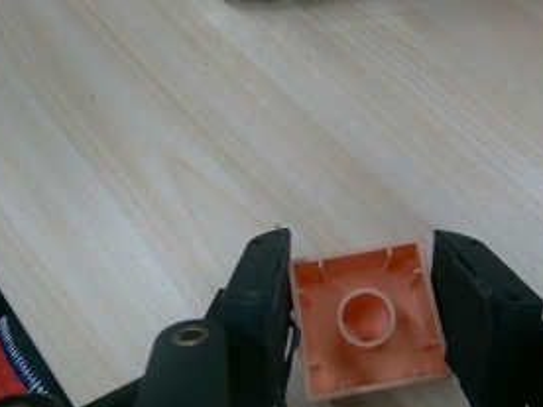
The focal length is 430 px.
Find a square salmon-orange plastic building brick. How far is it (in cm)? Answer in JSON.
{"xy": [362, 295], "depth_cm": 8.7}
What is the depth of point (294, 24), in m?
0.152
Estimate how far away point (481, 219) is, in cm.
12.5
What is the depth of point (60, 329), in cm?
12.5
